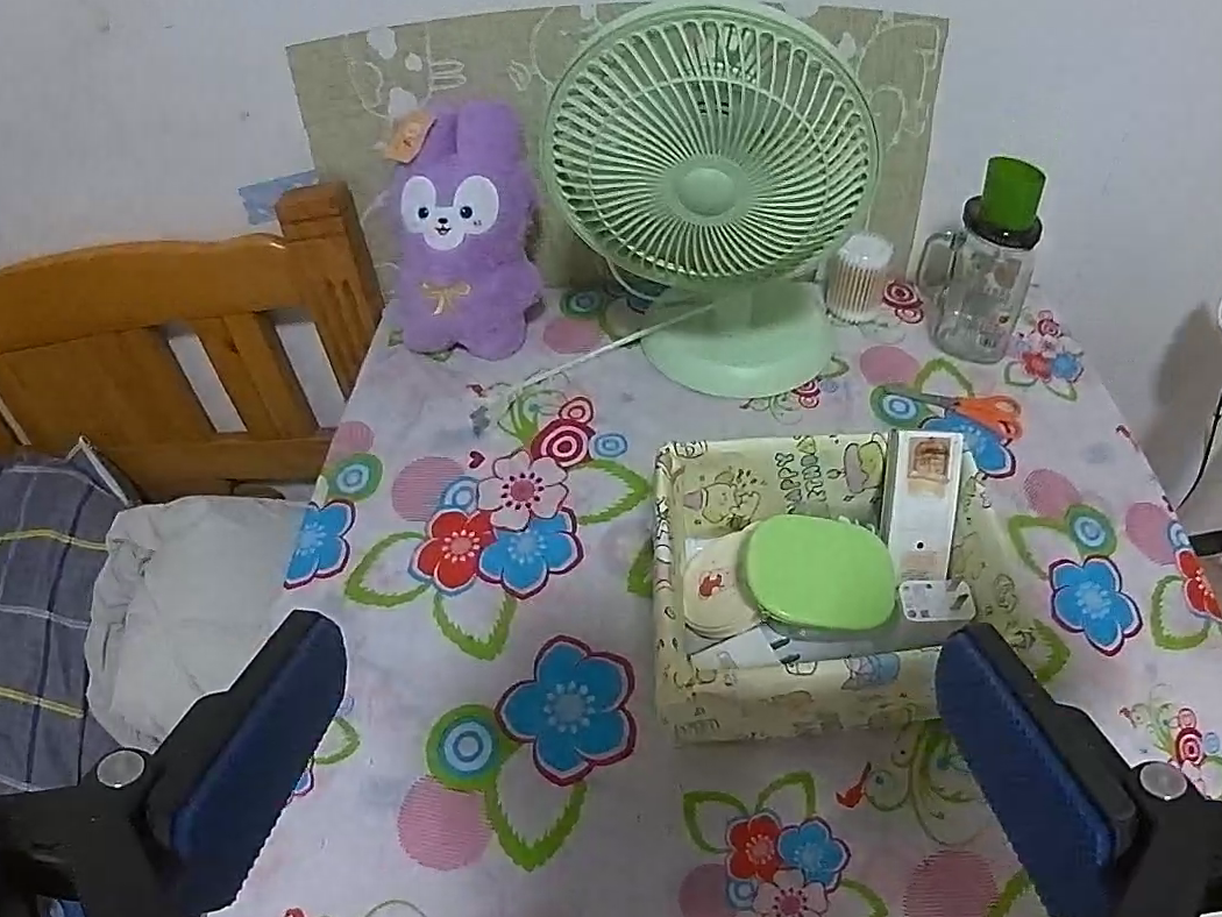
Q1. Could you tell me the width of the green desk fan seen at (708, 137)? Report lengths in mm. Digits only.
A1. 208

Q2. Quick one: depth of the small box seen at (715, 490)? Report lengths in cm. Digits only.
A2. 44.3

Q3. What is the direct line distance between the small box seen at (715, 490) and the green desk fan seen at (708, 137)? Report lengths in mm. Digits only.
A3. 214

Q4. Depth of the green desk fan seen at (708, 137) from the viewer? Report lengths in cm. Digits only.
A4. 39.3

